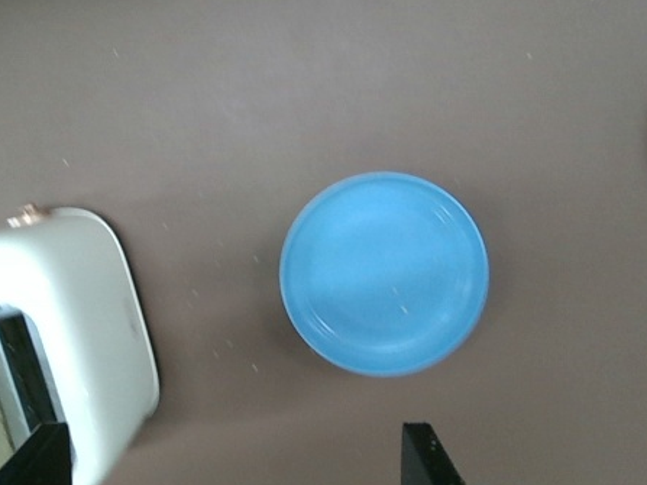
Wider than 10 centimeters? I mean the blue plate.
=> yes
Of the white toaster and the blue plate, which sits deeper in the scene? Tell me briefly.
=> The blue plate, I'd say.
